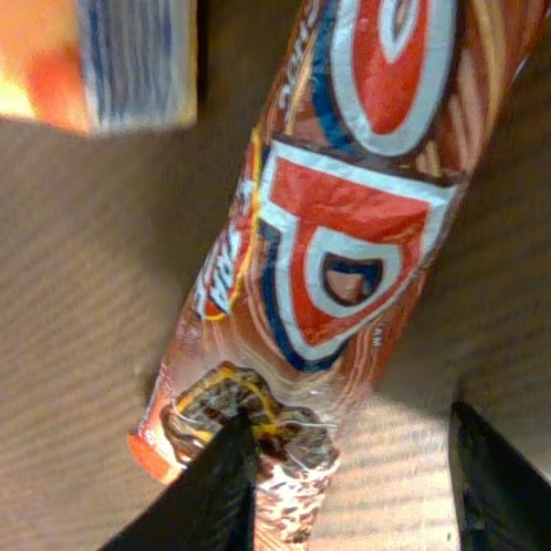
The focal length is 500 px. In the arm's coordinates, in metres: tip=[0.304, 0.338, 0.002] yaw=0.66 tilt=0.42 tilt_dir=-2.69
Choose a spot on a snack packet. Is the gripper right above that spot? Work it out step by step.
Snack packet: pixel (371, 132)
Spot straight below the gripper: (341, 454)
Error right in the image ≈ 0.009 m
Error up in the image ≈ 0.061 m
Image right, in the arm's axes = (cos(yaw), sin(yaw)) = (cos(0.66), sin(0.66)) = (0.790, 0.613)
Image up, in the arm's axes = (-sin(yaw), cos(yaw)) = (-0.613, 0.790)
Move = error right × image right + error up × image up = 0.009 × (0.790, 0.613) + 0.061 × (-0.613, 0.790) = (-0.030, 0.054) m
New position = tip + move = (0.304, 0.338) + (-0.030, 0.054) = (0.274, 0.392) m
Distance to move = √((-0.030)² + 0.054²) = 0.062 m
Lined up (within 0.02 m)? 0.062 ≥ 0.02, so no
